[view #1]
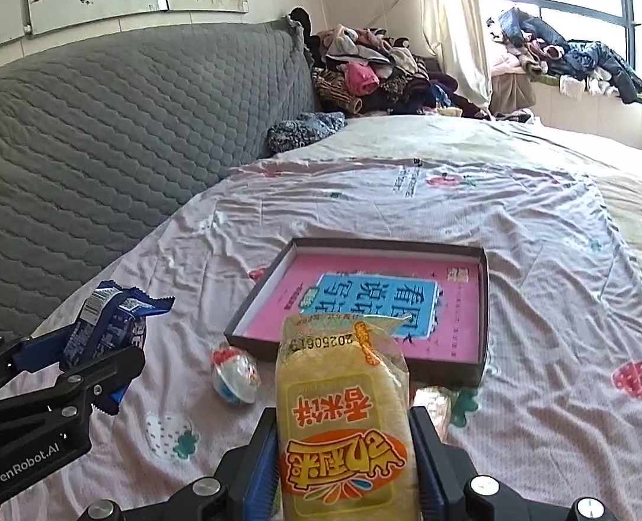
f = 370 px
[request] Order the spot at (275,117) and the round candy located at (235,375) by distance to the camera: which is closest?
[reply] the round candy located at (235,375)
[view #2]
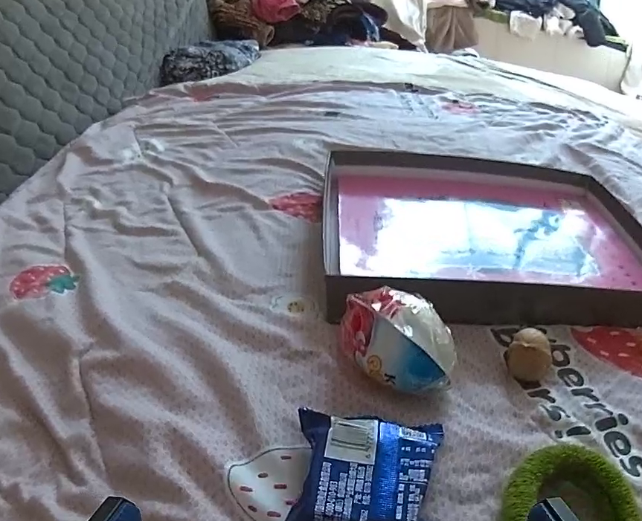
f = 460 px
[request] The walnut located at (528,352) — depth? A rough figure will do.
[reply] 248mm
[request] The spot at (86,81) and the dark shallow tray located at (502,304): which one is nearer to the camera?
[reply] the dark shallow tray located at (502,304)
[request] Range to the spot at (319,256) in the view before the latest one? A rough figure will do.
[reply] 589mm
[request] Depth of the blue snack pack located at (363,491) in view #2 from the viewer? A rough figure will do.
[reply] 169mm
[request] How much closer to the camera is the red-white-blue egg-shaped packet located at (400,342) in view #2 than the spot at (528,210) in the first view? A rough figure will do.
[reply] 387mm
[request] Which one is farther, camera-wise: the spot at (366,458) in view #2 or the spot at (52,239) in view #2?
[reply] the spot at (52,239) in view #2
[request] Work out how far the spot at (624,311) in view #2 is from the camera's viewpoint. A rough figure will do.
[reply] 291mm
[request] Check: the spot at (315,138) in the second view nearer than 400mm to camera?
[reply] nope
